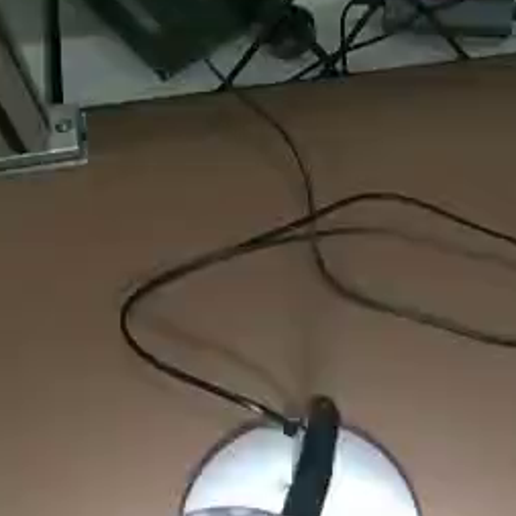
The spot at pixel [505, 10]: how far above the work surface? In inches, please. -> about 0.8 in
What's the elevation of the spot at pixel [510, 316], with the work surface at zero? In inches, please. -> about 0.0 in
